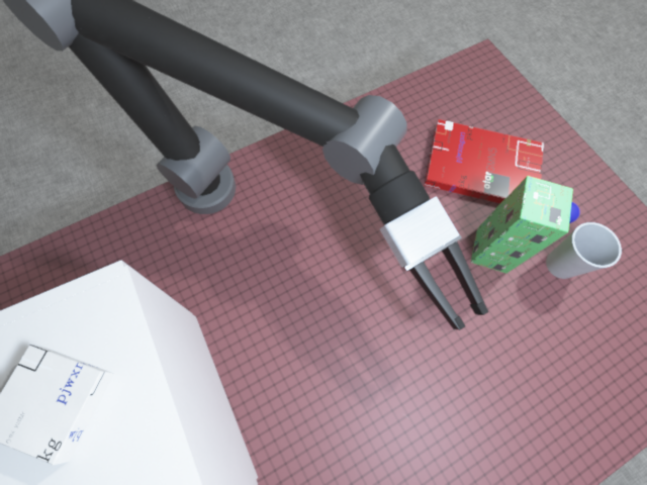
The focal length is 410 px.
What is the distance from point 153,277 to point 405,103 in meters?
0.62

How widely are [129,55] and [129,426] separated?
1.382 ft

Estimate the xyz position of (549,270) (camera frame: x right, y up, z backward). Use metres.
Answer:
(0.412, -0.051, -0.742)

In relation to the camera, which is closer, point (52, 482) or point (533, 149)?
point (52, 482)

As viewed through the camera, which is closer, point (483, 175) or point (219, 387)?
point (219, 387)

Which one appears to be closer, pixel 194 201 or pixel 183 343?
pixel 183 343

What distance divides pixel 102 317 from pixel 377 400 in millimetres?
431

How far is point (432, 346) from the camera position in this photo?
688mm

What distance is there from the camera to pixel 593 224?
66.8cm

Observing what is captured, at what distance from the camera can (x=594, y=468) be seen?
24.67 inches

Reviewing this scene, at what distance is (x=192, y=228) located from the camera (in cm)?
75.6

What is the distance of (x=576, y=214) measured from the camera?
745mm

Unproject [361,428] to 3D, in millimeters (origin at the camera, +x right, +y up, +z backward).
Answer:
(59, -292, -638)

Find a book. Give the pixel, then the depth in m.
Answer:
(480, 162), 0.798 m

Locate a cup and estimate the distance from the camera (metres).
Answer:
(589, 247), 0.708 metres

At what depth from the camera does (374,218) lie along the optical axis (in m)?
0.77

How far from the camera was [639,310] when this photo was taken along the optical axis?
72.1 cm

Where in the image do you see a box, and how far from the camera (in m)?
[523, 224], 0.580 m

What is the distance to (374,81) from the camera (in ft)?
5.90

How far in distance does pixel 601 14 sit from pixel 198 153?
2.26 meters
